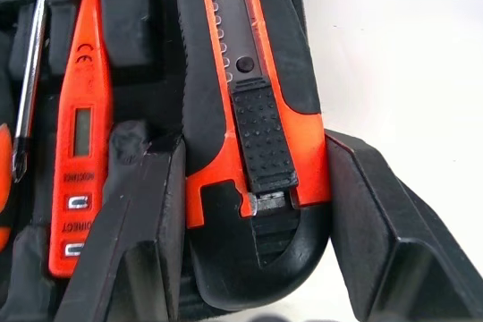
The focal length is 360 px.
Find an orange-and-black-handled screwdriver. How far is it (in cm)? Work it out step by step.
Position in the image: (85, 105)
Edges: (58, 113), (111, 118)
Size in pixels = sqrt((111 - 58)^2 + (118 - 113)^2) = 53 px
Physical size: about 1.8 cm
Depth = focal length * physical size / size in pixels = 360 * 1.8 / 53 = 12.2 cm
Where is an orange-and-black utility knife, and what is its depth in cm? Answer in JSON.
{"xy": [258, 221], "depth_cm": 8.1}
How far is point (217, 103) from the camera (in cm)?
9.0
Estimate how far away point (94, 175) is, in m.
0.113
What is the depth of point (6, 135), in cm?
12.4
